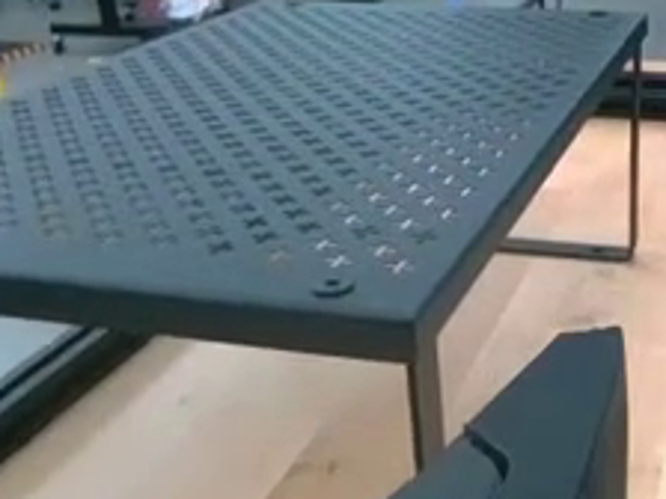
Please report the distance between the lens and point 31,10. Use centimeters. It's about 434.6 centimeters away.
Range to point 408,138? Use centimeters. Its depth is about 31.6 centimeters.
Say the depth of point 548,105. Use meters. Roughly 0.340 meters.
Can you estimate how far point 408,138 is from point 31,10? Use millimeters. Approximately 4322 millimeters.
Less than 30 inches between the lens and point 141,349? yes
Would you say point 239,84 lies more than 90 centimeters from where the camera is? no
